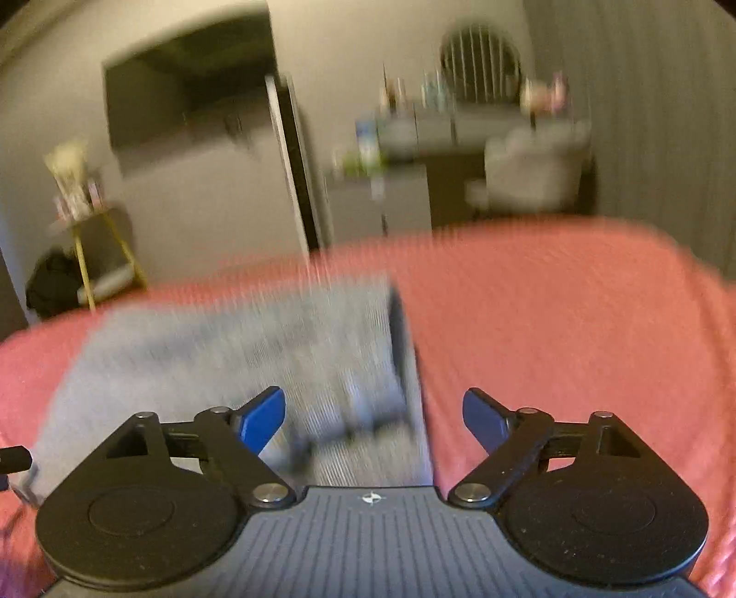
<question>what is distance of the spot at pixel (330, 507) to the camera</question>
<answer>0.055 m.</answer>
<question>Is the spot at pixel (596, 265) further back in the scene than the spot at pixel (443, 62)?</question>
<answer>No.</answer>
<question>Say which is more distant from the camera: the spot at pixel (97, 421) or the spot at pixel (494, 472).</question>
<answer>The spot at pixel (97, 421).</answer>
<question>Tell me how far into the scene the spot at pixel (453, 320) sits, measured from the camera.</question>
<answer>0.324 m.</answer>
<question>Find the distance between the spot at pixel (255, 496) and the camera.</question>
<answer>0.056 m.</answer>
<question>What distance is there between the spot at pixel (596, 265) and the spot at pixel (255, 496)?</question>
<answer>0.458 m.</answer>
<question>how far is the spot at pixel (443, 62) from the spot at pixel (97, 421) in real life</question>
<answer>1.801 m.</answer>
